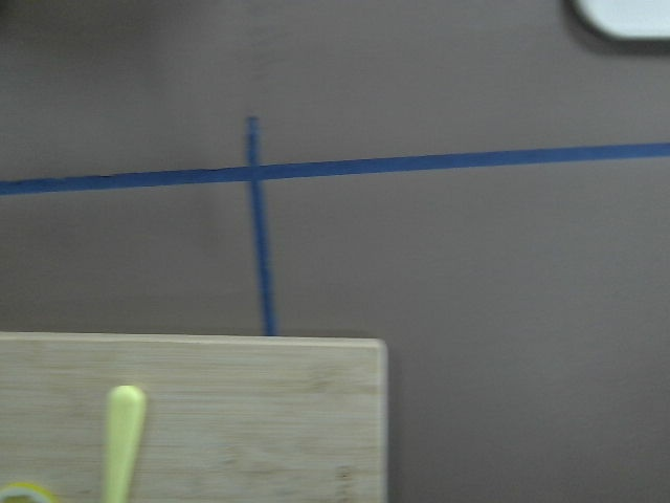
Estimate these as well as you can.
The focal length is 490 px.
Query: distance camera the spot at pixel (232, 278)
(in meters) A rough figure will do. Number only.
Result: 0.34
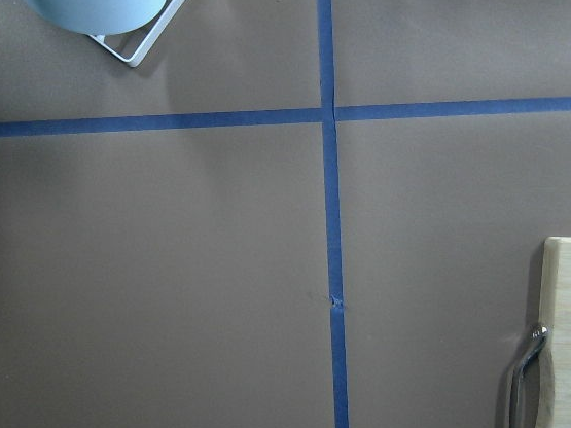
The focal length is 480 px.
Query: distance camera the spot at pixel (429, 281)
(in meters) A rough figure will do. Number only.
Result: 0.34
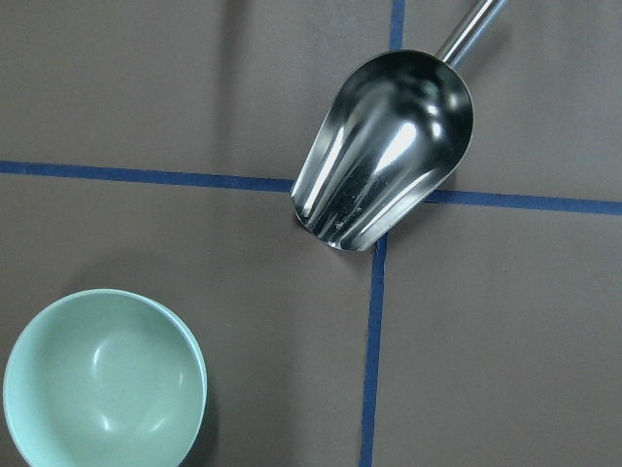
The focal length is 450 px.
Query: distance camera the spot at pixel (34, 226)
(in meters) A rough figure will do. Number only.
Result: 0.36
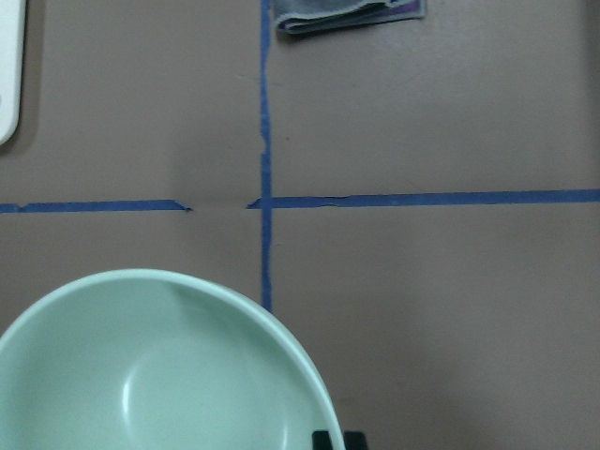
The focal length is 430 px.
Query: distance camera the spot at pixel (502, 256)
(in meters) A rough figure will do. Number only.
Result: 0.35
